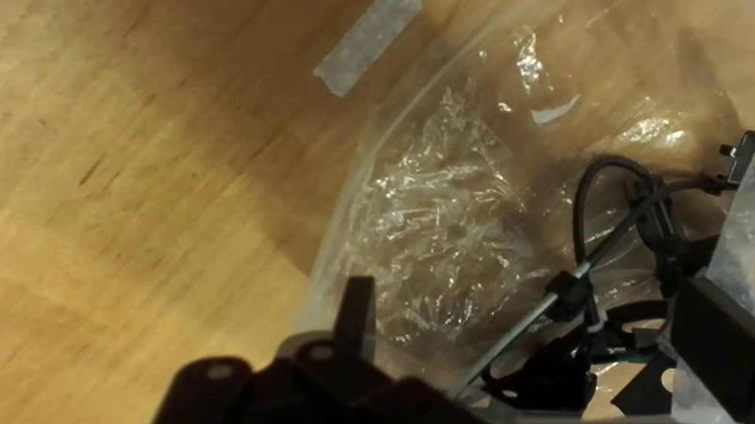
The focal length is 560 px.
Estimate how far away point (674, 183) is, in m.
0.24
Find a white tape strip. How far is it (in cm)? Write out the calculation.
Location: (392, 10)
Opposite edges: (353, 25), (383, 51)
Size in the image = √((383 − 353)² + (51 − 25)²) = 40 px
Physical size ≈ 1.3 cm
Distance = focal length × physical size / size in the image = 560 × 1.3 / 40 = 18.2 cm
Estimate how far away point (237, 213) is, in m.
0.21
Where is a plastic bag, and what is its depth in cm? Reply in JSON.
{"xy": [631, 67], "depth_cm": 22.3}
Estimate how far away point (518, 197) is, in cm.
23.6
